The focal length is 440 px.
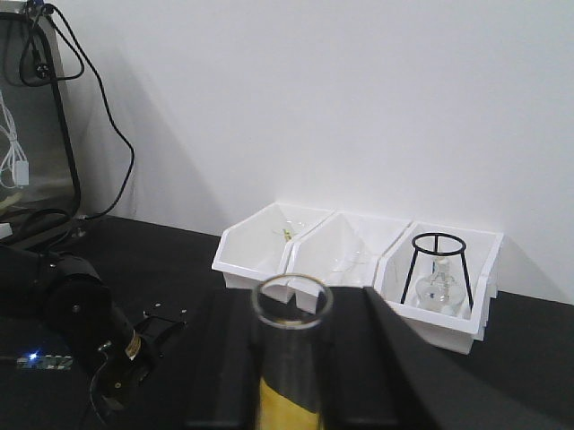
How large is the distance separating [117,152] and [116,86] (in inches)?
7.02

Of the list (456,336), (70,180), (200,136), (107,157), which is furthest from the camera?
(107,157)

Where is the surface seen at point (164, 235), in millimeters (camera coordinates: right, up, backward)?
(-313, -91, -1134)

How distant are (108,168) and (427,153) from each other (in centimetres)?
88.3

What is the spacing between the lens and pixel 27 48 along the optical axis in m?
0.983

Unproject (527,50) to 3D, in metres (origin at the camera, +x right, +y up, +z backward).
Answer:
(0.356, 0.221, -0.660)

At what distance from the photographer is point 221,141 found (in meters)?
1.011

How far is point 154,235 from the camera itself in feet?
3.736

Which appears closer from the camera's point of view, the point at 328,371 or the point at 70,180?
the point at 328,371

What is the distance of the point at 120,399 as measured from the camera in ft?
1.498

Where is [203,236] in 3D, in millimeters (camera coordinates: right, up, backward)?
(-210, -92, -1110)

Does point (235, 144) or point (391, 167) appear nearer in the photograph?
point (391, 167)

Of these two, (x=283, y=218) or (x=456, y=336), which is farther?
(x=283, y=218)

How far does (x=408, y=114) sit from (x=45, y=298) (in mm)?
626

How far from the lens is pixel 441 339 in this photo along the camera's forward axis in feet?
2.099

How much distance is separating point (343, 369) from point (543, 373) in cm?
63.2

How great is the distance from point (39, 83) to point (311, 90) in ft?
2.064

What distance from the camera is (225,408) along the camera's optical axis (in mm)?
72

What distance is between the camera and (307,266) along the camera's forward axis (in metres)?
0.786

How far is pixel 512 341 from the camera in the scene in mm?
652

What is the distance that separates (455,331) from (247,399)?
2.019 ft

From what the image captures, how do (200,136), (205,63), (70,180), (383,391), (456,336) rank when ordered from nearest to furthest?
(383,391), (456,336), (205,63), (200,136), (70,180)

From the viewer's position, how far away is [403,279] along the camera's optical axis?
713 mm
